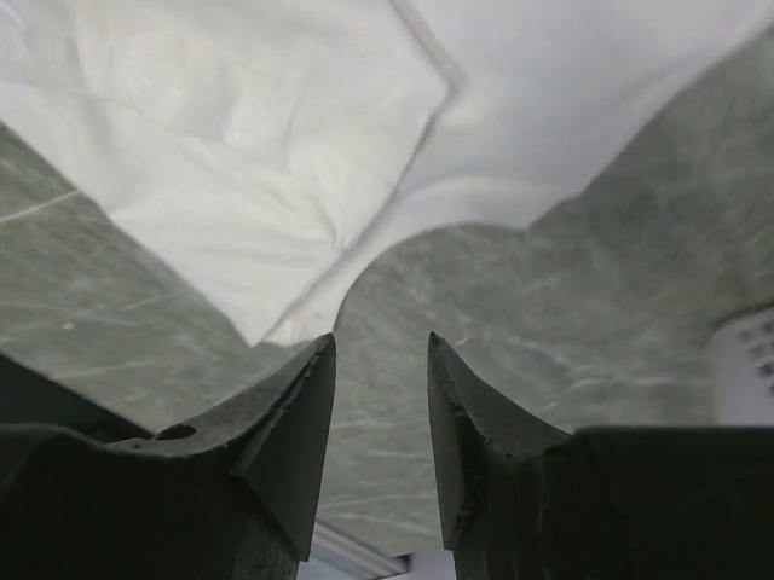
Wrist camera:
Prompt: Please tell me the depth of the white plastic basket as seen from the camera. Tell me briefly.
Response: 23.8 cm.

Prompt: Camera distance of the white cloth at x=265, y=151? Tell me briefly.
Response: Estimated at 22.1 cm.

